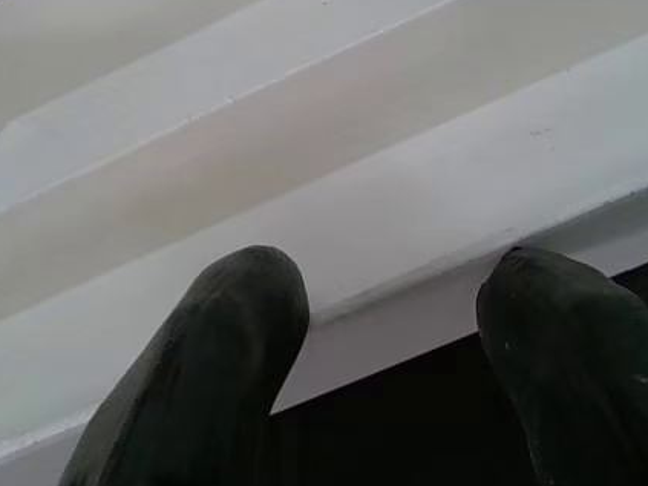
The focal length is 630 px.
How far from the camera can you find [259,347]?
78 millimetres

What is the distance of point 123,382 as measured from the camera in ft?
0.225

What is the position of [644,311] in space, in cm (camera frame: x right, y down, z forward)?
(3.7, 0.8, 7.0)

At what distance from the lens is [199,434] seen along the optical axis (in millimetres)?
62

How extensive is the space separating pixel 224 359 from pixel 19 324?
90mm

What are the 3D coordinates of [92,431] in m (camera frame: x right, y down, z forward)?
(-0.023, 0.019, 0.063)

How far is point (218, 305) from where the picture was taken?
3.06 inches

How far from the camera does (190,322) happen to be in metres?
0.073

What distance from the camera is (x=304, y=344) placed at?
3.95 inches

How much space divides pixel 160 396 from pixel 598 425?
0.045 metres

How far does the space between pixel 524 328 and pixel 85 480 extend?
2.17 inches

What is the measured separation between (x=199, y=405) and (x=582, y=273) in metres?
0.051

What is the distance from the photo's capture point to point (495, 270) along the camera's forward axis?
0.312 ft

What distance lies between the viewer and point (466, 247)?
0.093 m

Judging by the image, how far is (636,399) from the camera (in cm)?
6.0

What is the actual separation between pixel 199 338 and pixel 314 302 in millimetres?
34

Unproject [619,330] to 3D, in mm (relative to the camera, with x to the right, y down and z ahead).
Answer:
(32, 9, 67)

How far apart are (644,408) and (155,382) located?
49 mm
